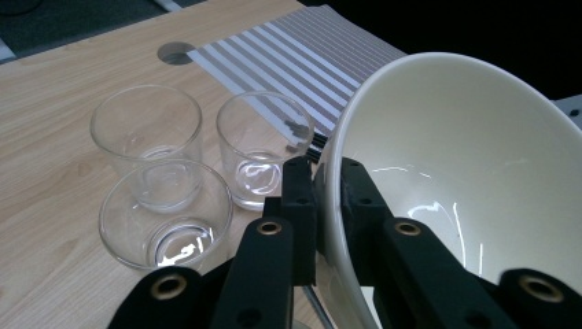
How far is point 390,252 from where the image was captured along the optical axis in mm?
66

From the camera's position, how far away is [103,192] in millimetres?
259

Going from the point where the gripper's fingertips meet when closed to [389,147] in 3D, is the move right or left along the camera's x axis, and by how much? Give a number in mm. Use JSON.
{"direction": "right", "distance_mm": 50}

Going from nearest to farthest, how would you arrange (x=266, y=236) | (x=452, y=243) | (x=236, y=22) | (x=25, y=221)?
(x=266, y=236), (x=452, y=243), (x=25, y=221), (x=236, y=22)

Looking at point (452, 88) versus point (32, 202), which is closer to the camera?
point (452, 88)

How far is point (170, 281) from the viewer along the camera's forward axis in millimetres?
61

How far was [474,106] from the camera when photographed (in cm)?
16.6

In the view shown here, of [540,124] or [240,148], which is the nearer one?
[540,124]

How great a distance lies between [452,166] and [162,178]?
188 mm

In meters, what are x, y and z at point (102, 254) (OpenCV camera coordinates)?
(-0.147, 0.070, 0.230)

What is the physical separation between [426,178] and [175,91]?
191 millimetres

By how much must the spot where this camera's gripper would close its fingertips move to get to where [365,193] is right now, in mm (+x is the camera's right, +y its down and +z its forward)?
(11, 1, -30)

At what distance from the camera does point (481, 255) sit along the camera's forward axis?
0.571 feet

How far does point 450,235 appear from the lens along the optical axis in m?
0.182

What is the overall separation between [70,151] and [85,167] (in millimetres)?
25

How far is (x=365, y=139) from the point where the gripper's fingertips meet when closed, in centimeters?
6.9

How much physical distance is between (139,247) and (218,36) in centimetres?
31.7

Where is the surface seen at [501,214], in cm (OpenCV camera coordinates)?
(12.3, 2.9, 17.3)

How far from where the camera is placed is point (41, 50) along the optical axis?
122.8 cm

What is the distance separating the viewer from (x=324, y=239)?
8.4 centimetres

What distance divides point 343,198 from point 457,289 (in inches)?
1.51

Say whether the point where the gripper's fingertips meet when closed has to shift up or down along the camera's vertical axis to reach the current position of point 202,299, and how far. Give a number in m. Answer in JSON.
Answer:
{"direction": "down", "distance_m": 0.020}

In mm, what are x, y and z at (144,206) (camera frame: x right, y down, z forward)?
(-103, 29, 209)

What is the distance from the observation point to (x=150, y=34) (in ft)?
1.298

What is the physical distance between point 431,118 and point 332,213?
12.3 cm

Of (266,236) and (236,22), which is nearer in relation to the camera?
(266,236)

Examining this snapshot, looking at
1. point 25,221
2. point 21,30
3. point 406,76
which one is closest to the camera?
point 406,76
